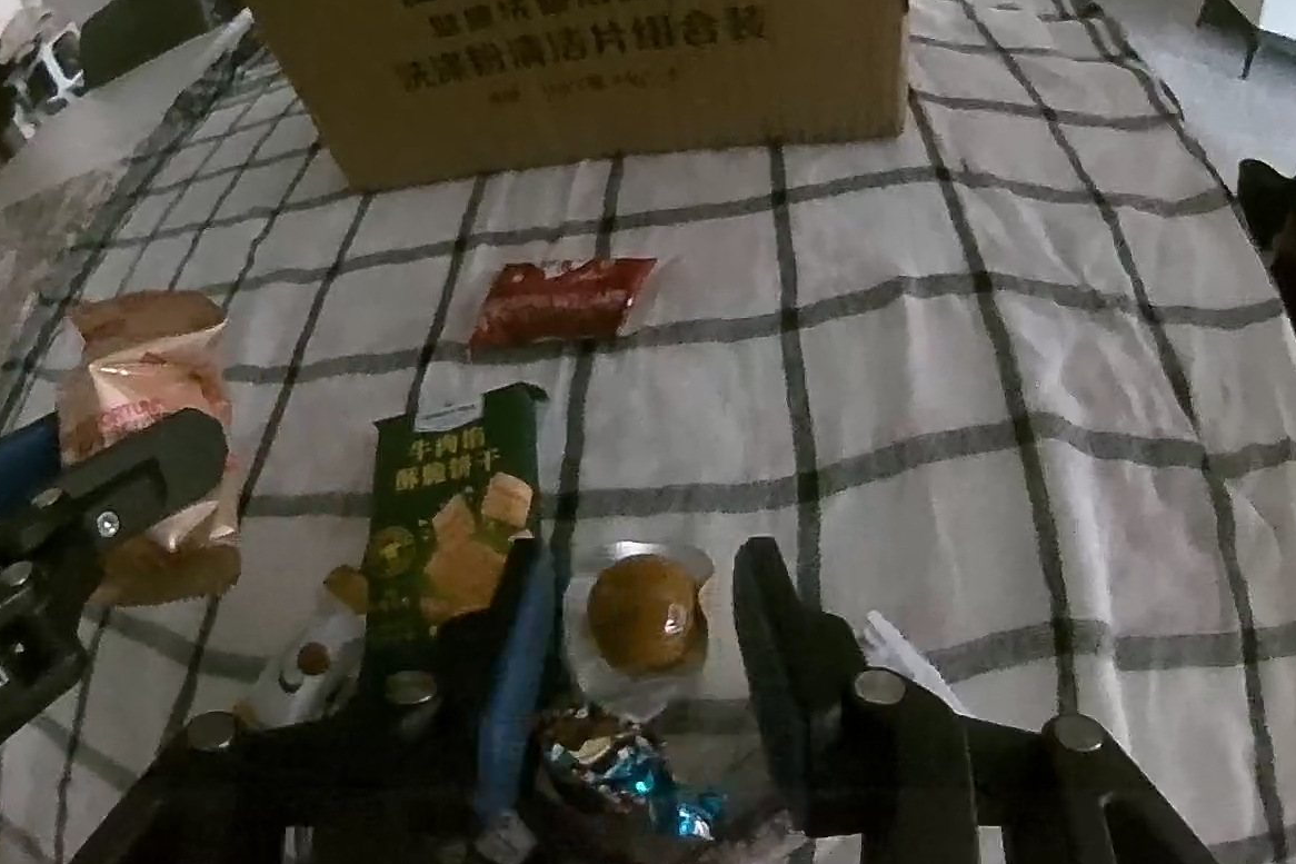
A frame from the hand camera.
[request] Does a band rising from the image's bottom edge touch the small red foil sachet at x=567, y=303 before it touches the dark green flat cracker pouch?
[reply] no
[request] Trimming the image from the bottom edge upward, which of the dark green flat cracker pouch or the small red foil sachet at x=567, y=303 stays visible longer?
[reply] the small red foil sachet
